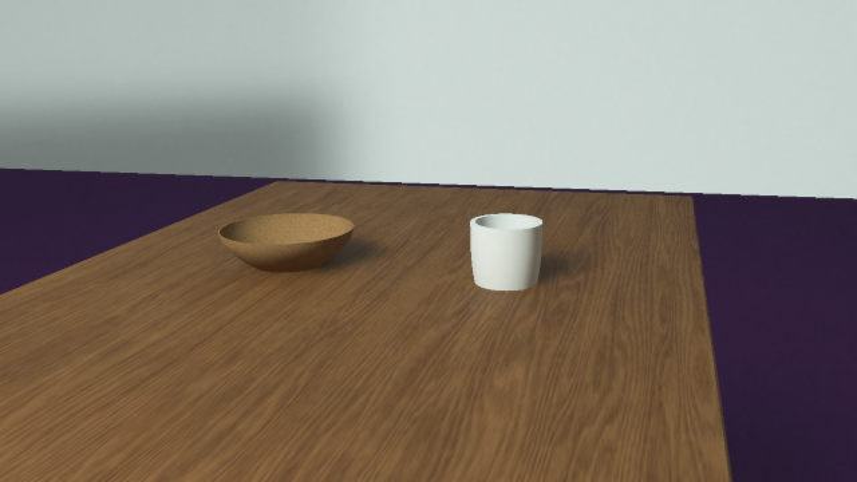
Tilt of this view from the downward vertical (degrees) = 76
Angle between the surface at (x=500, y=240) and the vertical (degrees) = 1
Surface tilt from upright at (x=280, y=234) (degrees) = 45
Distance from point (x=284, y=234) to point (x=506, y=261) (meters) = 0.280
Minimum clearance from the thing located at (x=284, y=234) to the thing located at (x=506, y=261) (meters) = 0.129
